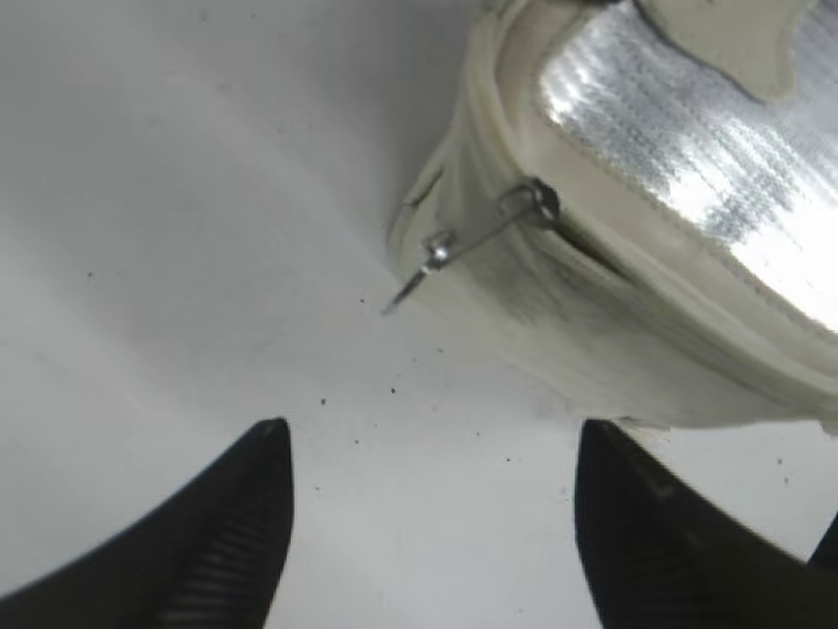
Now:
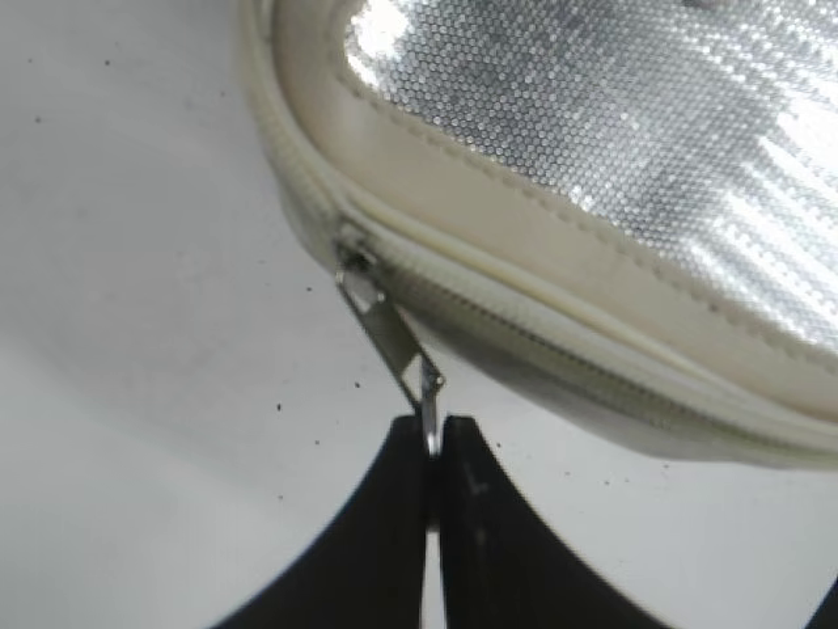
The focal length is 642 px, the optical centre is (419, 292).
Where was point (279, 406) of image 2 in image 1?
[324, 400]
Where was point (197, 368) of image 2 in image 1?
[254, 360]
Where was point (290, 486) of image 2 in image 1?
[322, 478]
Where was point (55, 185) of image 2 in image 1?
[155, 184]
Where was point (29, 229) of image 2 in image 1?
[125, 218]
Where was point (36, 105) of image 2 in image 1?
[150, 115]
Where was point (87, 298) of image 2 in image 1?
[166, 284]
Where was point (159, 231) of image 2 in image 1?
[239, 236]
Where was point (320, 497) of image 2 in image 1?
[347, 491]
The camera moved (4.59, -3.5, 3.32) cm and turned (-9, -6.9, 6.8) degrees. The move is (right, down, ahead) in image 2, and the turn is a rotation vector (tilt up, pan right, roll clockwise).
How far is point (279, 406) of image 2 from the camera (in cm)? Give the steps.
Match in image 1: (324, 400)
Lens distortion: small
Corrected for the turn = (324, 400) rotated by (9, 6.9, -6.8) degrees = (410, 303)
Shift in x = 410 − 279 = 131 px
Pixels from centre = 410 − 419 = -9 px
Depth = (focal length × move right − pixels from centre × move ahead) / shift = (642 × 4.59 − (-9) × 3.32) / 131 = (2946.78 − (-29.88)) / 131 = 2976.66 / 131 = 22.7 cm
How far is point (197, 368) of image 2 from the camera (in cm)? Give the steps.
Match in image 1: (254, 360)
Lens distortion: small
Corrected for the turn = (254, 360) rotated by (9, 6.9, -6.8) degrees = (338, 273)
Shift in x = 338 − 197 = 141 px
Pixels from centre = 338 − 419 = -81 px
Depth = (focal length × move right − pixels from centre × move ahead) / shift = (642 × 4.59 − (-81) × 3.32) / 141 = (2946.78 − (-268.92)) / 141 = 3215.7 / 141 = 22.8 cm
